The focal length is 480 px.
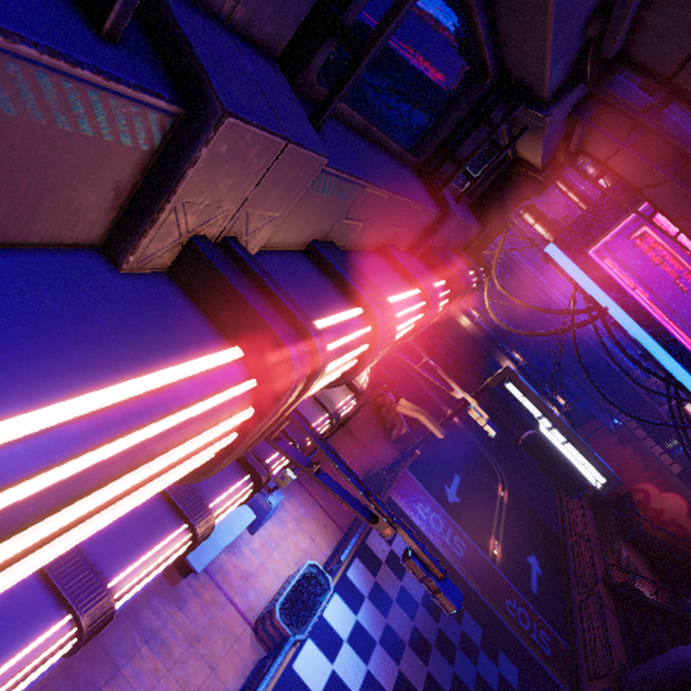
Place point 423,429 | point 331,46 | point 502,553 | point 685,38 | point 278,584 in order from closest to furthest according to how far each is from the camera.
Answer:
point 331,46, point 685,38, point 278,584, point 502,553, point 423,429

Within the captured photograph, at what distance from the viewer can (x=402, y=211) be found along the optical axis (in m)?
4.71

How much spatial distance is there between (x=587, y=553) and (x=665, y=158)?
2976cm

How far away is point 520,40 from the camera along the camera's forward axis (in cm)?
416

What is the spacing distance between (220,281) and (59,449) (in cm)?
96

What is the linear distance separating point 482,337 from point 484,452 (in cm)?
1194

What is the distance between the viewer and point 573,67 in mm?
5137

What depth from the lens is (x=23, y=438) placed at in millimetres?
1205

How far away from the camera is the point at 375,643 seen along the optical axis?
14.3m

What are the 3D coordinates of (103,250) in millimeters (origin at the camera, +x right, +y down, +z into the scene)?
(-943, -372, 1913)

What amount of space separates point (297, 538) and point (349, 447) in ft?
19.2

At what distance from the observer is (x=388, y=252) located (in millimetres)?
5219

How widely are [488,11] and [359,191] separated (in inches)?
80.2

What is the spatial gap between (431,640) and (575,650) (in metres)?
9.76

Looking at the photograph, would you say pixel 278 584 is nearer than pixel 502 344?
Yes

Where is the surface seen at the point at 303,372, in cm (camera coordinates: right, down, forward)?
(-17, 11, 203)

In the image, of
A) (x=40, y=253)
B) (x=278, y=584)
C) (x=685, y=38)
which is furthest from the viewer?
(x=278, y=584)

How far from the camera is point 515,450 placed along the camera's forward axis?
35.2 meters

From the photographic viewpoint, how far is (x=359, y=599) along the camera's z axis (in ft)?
49.6

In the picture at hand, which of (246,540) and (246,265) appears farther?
(246,540)

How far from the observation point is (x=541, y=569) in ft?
81.4

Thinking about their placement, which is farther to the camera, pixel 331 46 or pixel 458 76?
pixel 458 76

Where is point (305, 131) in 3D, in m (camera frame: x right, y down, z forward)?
(-0.19, -1.01, 2.27)
